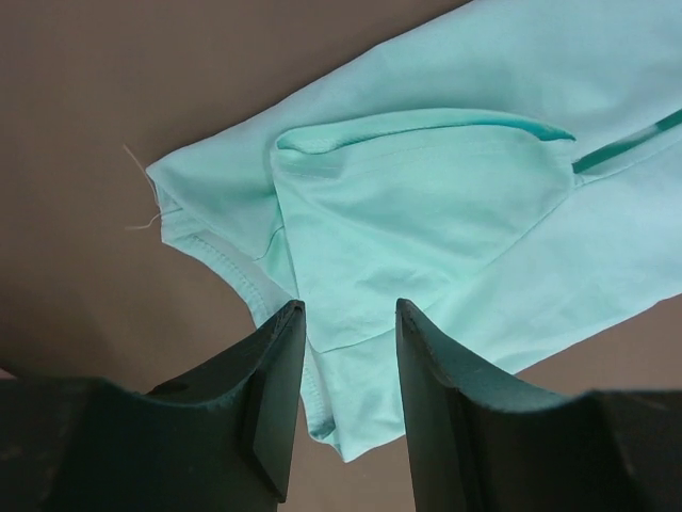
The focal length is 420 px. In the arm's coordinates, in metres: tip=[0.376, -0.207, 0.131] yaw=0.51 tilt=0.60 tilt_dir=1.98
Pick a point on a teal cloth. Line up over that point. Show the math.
Teal cloth: pixel (480, 171)
Spot straight below the gripper: (338, 243)
Error right in the picture ≈ 0.081 m
Error up in the picture ≈ 0.042 m
Picture right, in the arm's axes = (cos(yaw), sin(yaw)) = (cos(0.51), sin(0.51)) = (0.873, 0.488)
Picture up, in the arm's axes = (-sin(yaw), cos(yaw)) = (-0.488, 0.873)
Move = error right * picture right + error up * picture up = 0.081 * (0.873, 0.488) + 0.042 * (-0.488, 0.873) = (0.050, 0.076) m
New position = tip + move = (0.376, -0.207) + (0.050, 0.076) = (0.426, -0.131) m
Distance to move = sqrt(0.050^2 + 0.076^2) = 0.091 m
Already lined up (within 0.02 m)? 0.091 >= 0.02, so no
